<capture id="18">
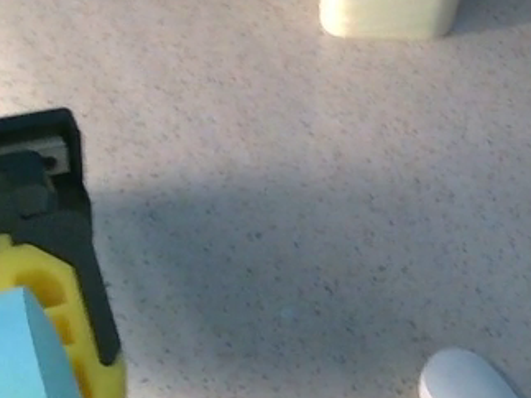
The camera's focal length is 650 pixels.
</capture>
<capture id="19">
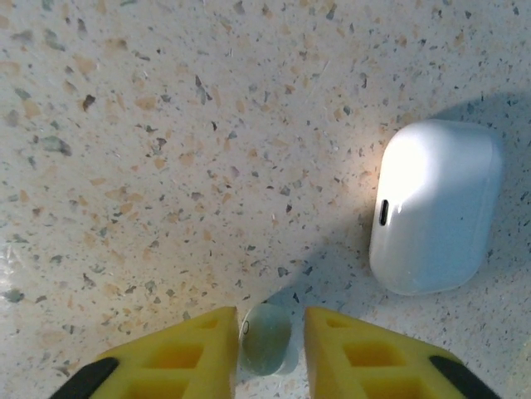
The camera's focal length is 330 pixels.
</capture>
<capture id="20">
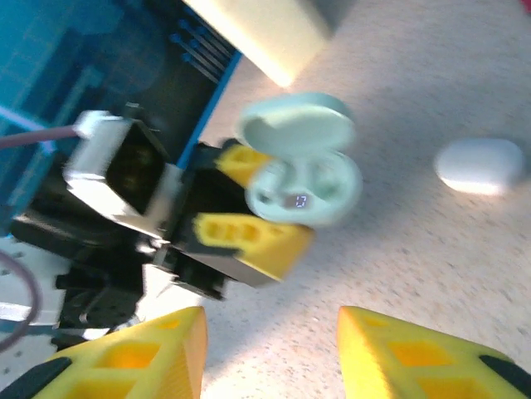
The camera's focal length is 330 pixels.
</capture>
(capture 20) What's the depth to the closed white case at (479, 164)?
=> About 0.246 m.
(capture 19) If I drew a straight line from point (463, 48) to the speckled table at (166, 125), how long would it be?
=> About 0.107 m.
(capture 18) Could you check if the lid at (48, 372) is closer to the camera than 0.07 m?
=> No.
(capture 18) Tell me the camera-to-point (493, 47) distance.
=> About 0.572 m.
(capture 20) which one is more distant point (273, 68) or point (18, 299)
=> Point (273, 68).
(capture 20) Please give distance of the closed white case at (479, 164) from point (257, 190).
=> About 0.182 m.
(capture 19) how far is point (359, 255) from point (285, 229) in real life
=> About 0.034 m.
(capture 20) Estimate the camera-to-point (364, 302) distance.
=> About 0.291 m.
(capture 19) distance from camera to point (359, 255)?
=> About 0.117 m.
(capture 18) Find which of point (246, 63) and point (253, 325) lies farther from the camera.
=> Point (246, 63).
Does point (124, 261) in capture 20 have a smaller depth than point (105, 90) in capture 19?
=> No.
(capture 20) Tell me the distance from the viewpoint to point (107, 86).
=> About 0.645 m.
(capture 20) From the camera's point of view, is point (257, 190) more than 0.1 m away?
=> Yes.
